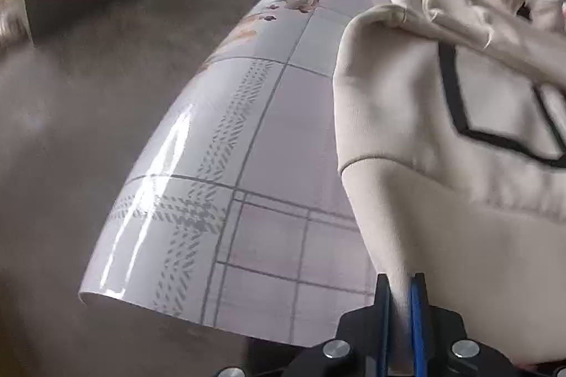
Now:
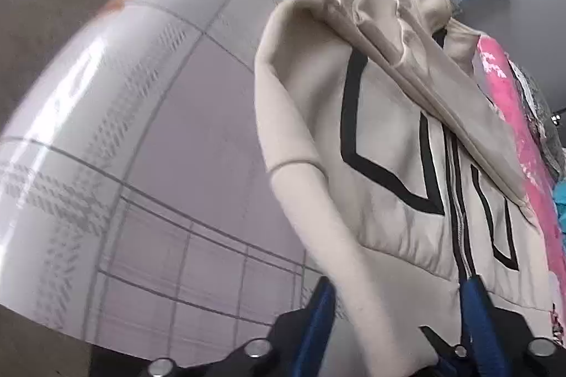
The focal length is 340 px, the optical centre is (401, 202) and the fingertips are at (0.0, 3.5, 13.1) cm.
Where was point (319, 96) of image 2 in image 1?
[419, 86]
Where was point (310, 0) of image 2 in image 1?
[376, 13]
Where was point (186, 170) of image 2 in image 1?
[296, 168]
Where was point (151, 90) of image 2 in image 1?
[249, 115]
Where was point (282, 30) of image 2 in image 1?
[355, 45]
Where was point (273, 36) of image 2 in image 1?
[348, 52]
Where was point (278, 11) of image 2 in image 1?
[347, 30]
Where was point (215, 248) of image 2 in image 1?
[336, 230]
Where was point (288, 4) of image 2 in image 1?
[354, 23]
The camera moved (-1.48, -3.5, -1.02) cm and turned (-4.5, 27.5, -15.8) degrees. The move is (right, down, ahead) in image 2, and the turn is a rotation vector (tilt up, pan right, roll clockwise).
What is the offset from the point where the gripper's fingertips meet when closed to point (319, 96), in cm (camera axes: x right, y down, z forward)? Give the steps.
In image 1: (419, 86)
Lens distortion: small
Without the rotation = (419, 86) rotated by (4.5, -27.5, 15.8) degrees = (287, 32)
Shift in y = 32 − 96 = -64 px
Pixels from centre = 32 − 202 = -170 px
Depth = (focal length × move down − pixels from centre × move ahead) / shift = (340 × (-3.5) − (-170) × (-1.02)) / (-64) = (-1190 − 173.4) / (-64) = -1363.4 / (-64) = 21.3 cm
Right of the camera ≈ -5.4 cm
Down from the camera ≈ -7.0 cm
Offset = (right, down, depth) − fingertips = (-5.4, -7.0, 21.3) − (0.0, 3.5, 13.1) = (-5.4, -10.5, 8.2) cm
Between the fingers? no
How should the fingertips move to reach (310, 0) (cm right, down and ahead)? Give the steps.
In image 1: (376, 13)
Lens distortion: too large to triangulate
Depth ≈ 20.9 cm
Right of the camera ≈ -6.6 cm
Down from the camera ≈ -14.6 cm
Offset = (right, down, depth) − fingertips = (-6.6, -14.6, 20.9) − (0.0, 3.5, 13.1) = (-6.6, -18.1, 7.8) cm
Between the fingers? no
